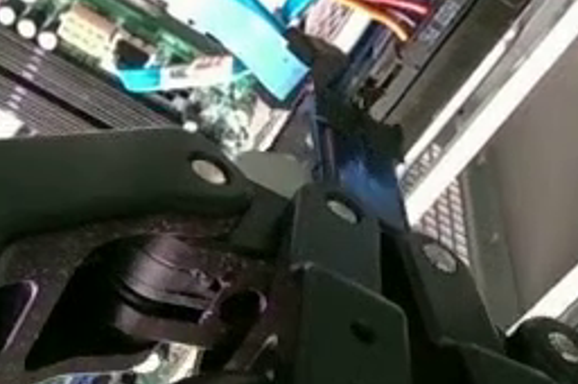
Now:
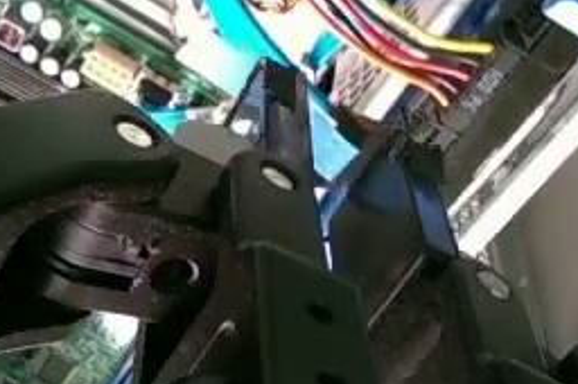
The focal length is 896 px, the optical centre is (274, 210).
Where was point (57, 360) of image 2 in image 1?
hidden
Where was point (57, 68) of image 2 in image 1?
[34, 31]
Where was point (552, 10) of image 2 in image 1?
out of view
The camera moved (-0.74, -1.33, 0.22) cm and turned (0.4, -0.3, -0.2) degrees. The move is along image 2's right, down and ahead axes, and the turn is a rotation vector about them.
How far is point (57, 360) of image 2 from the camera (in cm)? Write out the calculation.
In image 1: hidden, so can't triangulate
Depth by eye: about 45.4 cm
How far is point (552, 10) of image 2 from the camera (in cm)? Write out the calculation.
In image 1: out of view, so can't triangulate
Depth by eye: about 18.0 cm
